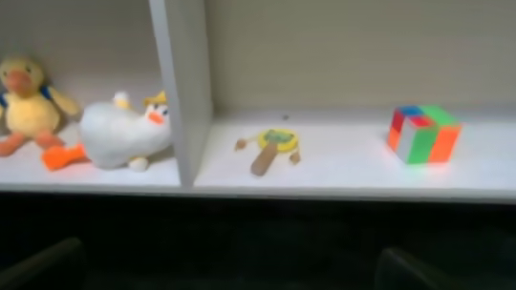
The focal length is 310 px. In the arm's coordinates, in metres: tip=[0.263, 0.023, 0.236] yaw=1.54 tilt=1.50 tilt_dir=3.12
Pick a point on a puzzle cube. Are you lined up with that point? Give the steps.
Puzzle cube: at (424, 128)
Going straight down, the gripper lands: below the image
Error right in the image ≈ 0.190 m
Error up in the image ≈ 0.230 m
Image right, in the arm's axes = (cos(yaw), sin(yaw)) = (cos(1.54), sin(1.54)) = (0.031, 1.000)
Image up, in the arm's axes = (-sin(yaw), cos(yaw)) = (-1.000, 0.031)
Move = error right × image right + error up × image up = 0.190 × (0.031, 1.000) + 0.230 × (-1.000, 0.031) = (-0.224, 0.197) m
New position = tip + move = (0.263, 0.023) + (-0.224, 0.197) = (0.039, 0.220) m
Length of the move = √((-0.224)² + 0.197²) = 0.298 m
Lined up (within 0.02 m)? 0.298 ≥ 0.02, so no
